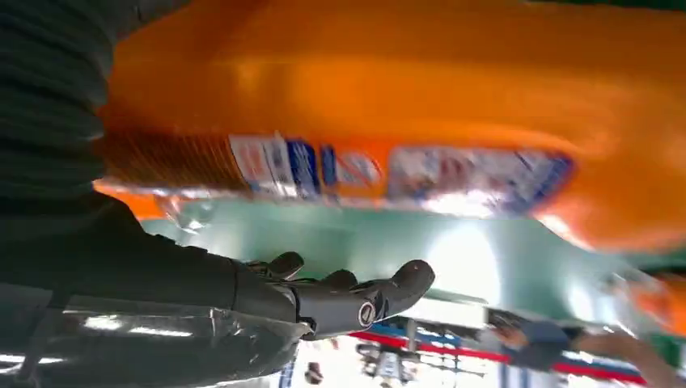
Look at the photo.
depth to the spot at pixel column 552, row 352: 84.1 centimetres
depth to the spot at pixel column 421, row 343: 225.2 centimetres
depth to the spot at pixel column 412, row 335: 219.7 centimetres
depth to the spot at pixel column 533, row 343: 93.3 centimetres
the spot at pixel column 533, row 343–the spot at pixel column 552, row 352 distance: 9.3 centimetres
